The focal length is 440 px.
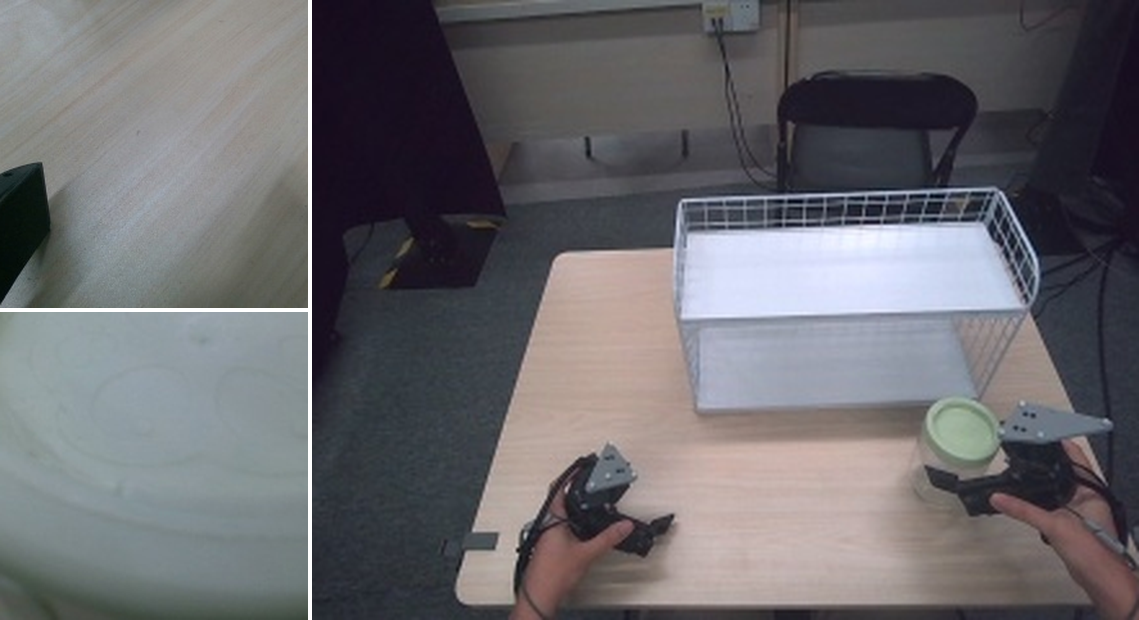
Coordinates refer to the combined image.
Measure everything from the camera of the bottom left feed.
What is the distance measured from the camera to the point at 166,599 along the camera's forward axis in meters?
0.048

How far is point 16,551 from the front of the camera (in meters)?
0.051

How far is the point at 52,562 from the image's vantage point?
0.050 metres

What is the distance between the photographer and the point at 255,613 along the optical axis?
1.89 inches

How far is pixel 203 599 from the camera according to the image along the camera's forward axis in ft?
0.158

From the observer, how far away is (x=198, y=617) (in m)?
0.048
